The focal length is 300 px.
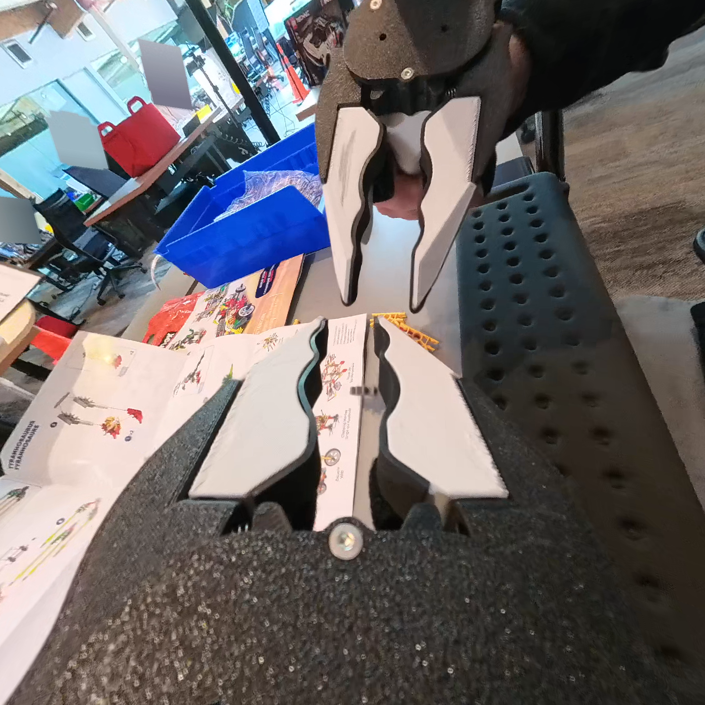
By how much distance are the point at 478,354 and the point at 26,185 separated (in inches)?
294.01

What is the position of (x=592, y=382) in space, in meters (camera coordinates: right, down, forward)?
(0.142, 0.018, 0.176)

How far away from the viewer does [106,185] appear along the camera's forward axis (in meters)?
2.35

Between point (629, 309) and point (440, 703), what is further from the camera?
point (629, 309)

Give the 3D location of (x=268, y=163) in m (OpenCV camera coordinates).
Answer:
(-0.152, -0.343, 0.537)

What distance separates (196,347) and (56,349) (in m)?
3.08

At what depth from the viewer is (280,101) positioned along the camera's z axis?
15.988ft

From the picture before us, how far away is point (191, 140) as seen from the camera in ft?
6.92

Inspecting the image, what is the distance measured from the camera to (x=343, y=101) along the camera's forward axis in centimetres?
15.8

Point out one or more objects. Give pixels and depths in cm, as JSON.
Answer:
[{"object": "red bag", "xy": [137, 141], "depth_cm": 196.6}, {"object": "grey table", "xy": [385, 244], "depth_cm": 38.1}]

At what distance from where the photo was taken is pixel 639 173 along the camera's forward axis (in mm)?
1159

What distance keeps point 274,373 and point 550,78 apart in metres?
0.26

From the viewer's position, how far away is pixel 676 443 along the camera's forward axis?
218 millimetres

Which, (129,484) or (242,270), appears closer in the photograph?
(129,484)

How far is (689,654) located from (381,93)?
275 millimetres

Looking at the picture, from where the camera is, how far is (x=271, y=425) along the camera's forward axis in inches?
3.08

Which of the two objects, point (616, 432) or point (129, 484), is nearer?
point (129, 484)

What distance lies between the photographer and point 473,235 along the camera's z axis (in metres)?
0.29
